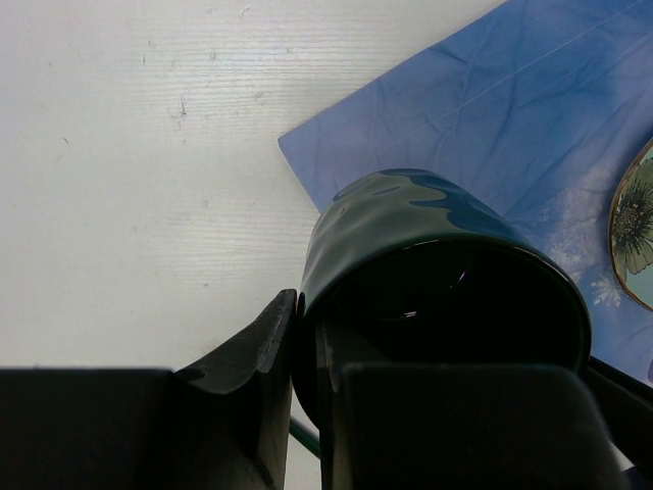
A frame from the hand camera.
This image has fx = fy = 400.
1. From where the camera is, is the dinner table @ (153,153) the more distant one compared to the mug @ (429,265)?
yes
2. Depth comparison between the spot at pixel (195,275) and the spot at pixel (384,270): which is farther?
the spot at pixel (195,275)
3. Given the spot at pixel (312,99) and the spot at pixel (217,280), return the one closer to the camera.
the spot at pixel (312,99)
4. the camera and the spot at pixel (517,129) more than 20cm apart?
yes
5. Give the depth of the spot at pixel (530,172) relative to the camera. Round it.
32cm
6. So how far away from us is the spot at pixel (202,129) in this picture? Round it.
30cm
